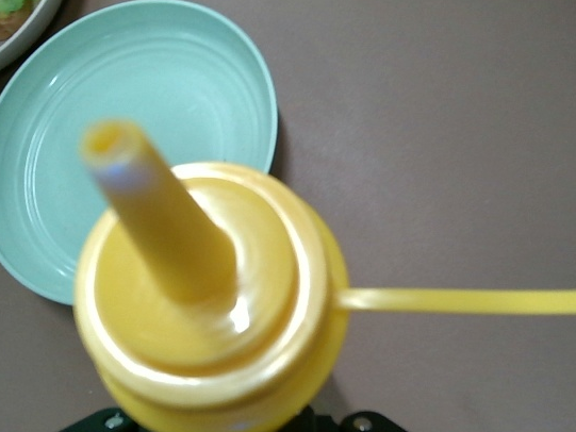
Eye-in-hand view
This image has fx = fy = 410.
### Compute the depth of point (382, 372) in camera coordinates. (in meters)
0.206 metres.

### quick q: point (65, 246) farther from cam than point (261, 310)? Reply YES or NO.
YES.

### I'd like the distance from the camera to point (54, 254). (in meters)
0.248 metres.

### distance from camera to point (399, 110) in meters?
0.245 metres.

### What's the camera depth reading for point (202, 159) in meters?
0.254 metres.

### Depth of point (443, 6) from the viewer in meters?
0.259 metres.

